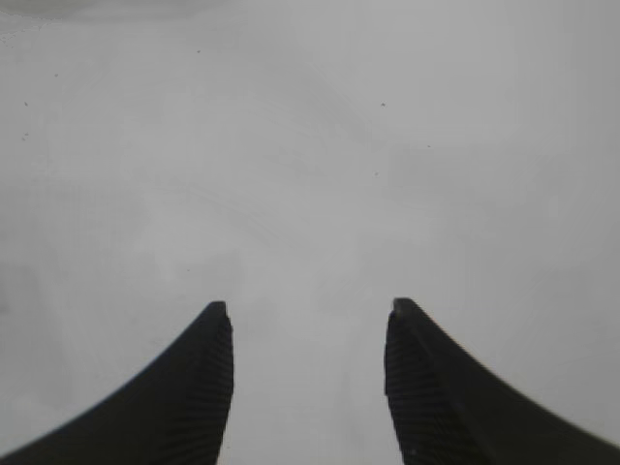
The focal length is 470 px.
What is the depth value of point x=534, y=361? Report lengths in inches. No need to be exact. 12 inches
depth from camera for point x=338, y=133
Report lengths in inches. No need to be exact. 10 inches
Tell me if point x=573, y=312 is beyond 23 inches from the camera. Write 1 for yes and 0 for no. 0
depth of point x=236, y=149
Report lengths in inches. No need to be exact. 10 inches
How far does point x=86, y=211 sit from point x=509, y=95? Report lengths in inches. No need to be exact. 9 inches
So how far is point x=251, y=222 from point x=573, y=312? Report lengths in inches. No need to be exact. 8 inches
